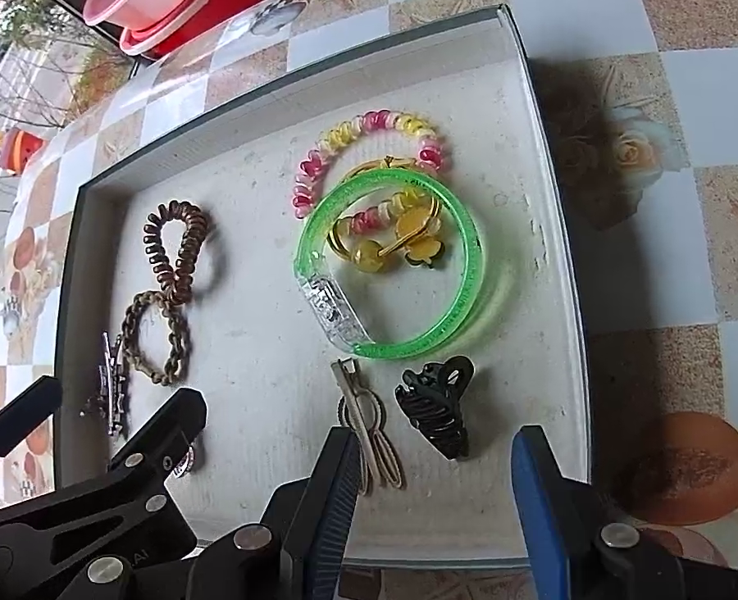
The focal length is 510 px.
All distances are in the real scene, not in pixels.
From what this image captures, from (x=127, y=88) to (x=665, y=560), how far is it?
0.456 meters

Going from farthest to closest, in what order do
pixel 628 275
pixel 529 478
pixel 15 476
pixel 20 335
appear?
pixel 20 335
pixel 15 476
pixel 628 275
pixel 529 478

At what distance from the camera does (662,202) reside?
6.60 inches

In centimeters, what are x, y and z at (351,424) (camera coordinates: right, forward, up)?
(-0.8, 20.3, -5.1)

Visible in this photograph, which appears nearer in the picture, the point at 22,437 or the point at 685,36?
the point at 685,36

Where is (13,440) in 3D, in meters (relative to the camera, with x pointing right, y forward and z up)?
(-0.174, 0.192, -0.064)

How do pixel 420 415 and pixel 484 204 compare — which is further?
pixel 484 204

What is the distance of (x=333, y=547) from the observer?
87 millimetres

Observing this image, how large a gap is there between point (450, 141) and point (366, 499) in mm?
157

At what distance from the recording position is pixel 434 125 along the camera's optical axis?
220 mm

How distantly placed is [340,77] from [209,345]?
14.8cm

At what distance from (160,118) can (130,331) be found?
0.504 feet

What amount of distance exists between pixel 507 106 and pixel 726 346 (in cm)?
13.6

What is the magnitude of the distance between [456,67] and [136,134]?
24.8 cm

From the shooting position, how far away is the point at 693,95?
169 millimetres

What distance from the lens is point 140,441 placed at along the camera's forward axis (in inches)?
6.24

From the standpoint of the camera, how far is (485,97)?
212mm

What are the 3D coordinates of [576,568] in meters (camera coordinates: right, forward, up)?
(0.033, 0.068, -0.044)

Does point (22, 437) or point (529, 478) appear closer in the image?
point (529, 478)

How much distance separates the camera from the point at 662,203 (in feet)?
0.550

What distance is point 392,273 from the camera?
0.688ft

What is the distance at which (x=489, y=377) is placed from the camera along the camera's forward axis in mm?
183

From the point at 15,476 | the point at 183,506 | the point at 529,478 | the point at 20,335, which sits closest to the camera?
the point at 529,478
